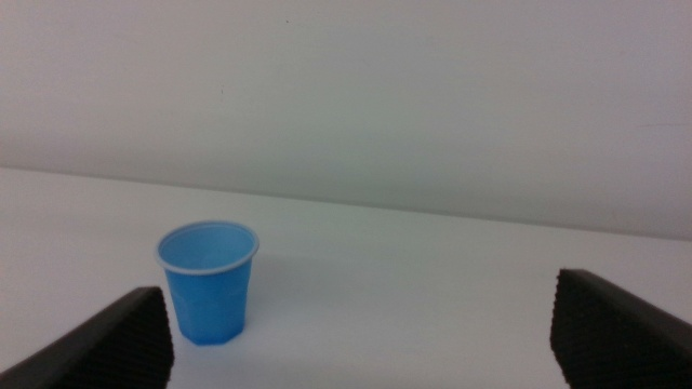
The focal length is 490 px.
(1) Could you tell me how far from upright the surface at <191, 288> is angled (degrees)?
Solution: 8
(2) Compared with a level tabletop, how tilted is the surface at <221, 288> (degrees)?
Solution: 83
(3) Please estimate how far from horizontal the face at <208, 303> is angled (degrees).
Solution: 81
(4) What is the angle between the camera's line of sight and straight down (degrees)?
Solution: 65
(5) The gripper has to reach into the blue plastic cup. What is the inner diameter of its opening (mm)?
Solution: 64
